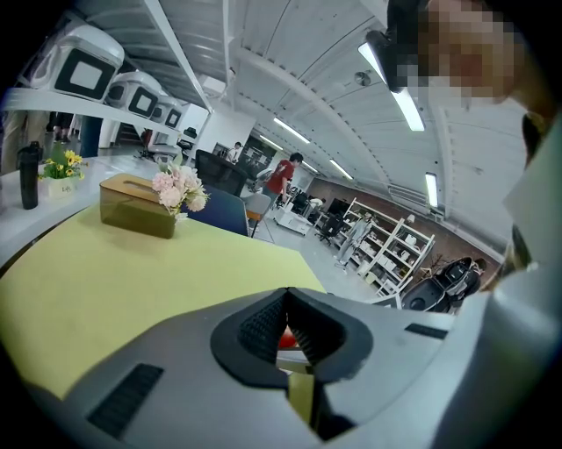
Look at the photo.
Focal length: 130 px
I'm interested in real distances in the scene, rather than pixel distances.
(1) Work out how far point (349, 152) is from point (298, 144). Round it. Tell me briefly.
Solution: From point (349, 152) to point (298, 144) it is 2.1 metres.
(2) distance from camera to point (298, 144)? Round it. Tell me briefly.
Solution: In camera coordinates, point (298, 144) has a depth of 4.7 metres.
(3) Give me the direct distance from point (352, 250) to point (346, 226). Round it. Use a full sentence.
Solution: The segment joining point (352, 250) and point (346, 226) has a length of 1.4 metres.
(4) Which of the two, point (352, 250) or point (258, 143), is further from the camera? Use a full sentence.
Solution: Looking at point (352, 250) and point (258, 143), the one further back is point (258, 143).
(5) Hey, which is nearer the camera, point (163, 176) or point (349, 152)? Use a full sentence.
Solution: In the depth comparison of point (163, 176) and point (349, 152), the closer one is point (163, 176).
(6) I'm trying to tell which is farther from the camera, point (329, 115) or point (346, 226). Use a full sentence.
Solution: Between point (346, 226) and point (329, 115), the one that lies farther from the camera is point (346, 226).
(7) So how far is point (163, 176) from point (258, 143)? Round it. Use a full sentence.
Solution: The real-world distance between point (163, 176) and point (258, 143) is approximately 5.4 metres.
